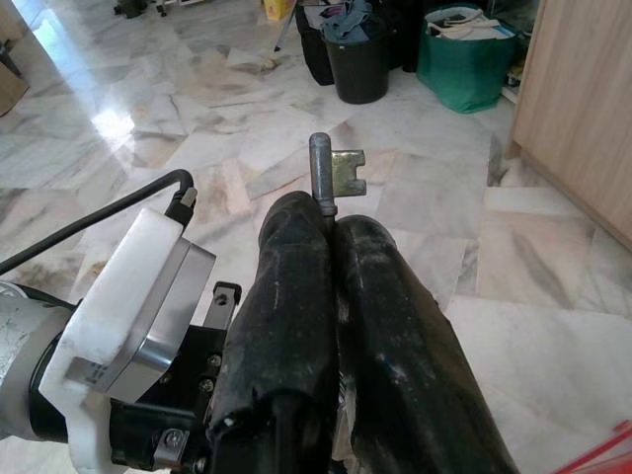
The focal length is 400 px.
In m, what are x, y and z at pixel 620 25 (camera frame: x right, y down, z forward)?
(0.634, -0.432, 0.814)

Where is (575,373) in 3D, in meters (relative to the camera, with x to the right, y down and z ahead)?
(0.581, 0.308, 0.874)

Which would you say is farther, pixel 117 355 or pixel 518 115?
pixel 518 115

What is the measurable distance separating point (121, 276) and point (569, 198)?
1357 mm

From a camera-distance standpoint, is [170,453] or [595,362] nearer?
[170,453]

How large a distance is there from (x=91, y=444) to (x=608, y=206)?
118.9 centimetres

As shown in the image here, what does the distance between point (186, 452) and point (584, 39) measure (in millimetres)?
1138

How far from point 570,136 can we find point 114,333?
1214 mm

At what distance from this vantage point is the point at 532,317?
0.97 meters

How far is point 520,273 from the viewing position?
1051 millimetres

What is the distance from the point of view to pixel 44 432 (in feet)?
0.53

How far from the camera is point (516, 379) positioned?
2.905ft

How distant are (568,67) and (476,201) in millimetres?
429

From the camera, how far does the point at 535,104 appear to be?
1115 millimetres

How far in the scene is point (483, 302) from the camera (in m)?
1.02

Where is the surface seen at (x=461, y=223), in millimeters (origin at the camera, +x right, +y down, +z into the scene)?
(448, -33, 1194)

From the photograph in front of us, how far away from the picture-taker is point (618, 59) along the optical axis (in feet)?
2.75

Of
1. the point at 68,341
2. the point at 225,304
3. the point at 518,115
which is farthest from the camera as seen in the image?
the point at 518,115

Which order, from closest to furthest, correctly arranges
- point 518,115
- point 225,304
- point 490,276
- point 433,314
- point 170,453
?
point 433,314, point 170,453, point 225,304, point 490,276, point 518,115

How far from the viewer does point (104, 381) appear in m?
0.11

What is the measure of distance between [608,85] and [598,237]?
1.360 feet

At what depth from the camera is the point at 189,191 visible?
167mm

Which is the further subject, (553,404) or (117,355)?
(553,404)
